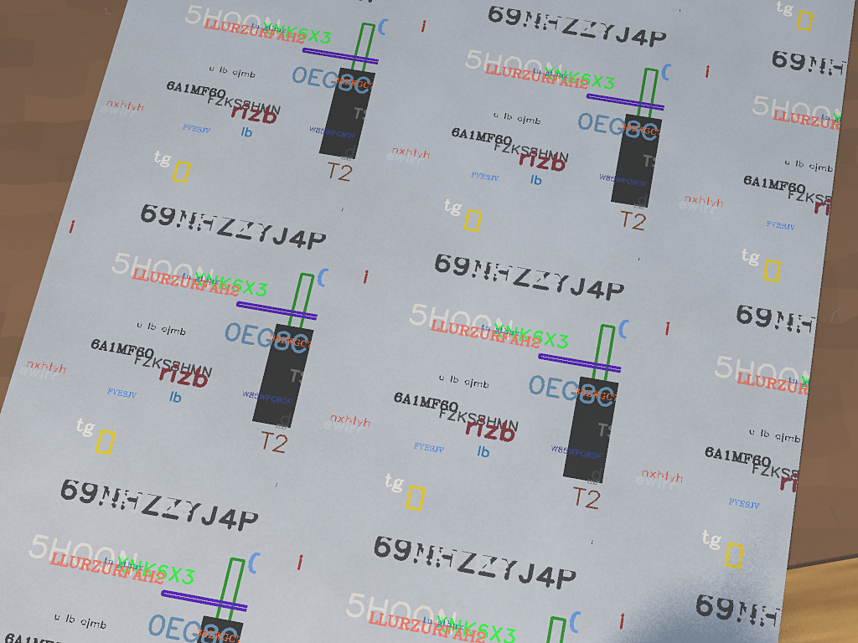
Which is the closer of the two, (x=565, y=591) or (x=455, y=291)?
(x=565, y=591)

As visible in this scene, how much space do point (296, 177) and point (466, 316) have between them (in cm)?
6.4

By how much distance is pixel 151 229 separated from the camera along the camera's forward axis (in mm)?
548

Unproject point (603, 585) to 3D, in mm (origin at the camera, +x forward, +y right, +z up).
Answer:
(503, 45, -67)

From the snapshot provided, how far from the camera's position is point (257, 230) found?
54.7cm

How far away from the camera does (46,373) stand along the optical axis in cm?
52.9

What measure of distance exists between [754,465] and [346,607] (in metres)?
0.113

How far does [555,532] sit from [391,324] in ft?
0.240

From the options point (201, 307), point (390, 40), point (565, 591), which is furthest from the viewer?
point (390, 40)

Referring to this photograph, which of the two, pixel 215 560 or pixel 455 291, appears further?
pixel 455 291

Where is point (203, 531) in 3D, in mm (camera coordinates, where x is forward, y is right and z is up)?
(510, -58, -54)

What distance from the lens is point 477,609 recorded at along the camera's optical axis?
0.501 m

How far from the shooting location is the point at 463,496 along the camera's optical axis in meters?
0.514

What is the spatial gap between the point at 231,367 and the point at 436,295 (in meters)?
0.059

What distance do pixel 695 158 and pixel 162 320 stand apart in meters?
0.156

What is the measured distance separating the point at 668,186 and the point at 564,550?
112 mm

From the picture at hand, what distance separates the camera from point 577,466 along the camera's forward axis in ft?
1.697

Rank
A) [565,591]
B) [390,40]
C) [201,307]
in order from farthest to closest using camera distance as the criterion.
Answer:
[390,40] > [201,307] > [565,591]

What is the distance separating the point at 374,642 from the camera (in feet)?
1.631

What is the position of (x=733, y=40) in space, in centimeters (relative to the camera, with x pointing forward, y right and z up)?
(57.4, 8.9, 8.2)

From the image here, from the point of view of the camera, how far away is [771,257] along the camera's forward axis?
0.543 m

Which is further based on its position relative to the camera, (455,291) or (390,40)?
(390,40)

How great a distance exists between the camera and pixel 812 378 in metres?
0.529
